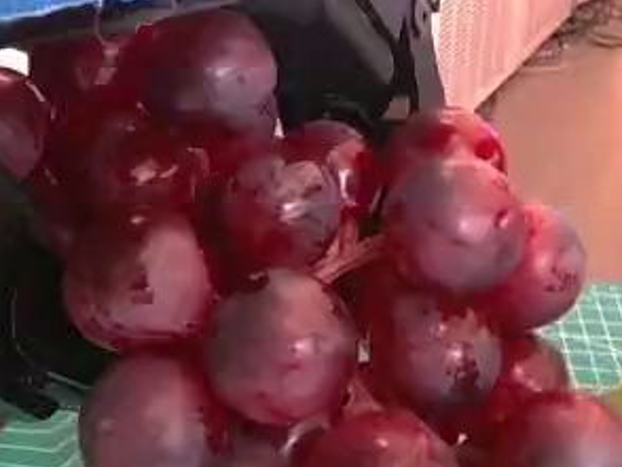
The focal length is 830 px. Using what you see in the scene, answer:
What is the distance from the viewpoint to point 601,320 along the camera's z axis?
1.290 ft

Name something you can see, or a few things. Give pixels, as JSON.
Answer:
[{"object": "grapes", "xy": [324, 347]}]

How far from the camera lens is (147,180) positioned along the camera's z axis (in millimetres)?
94

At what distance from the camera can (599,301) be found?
15.92 inches

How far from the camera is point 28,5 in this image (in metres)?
0.058
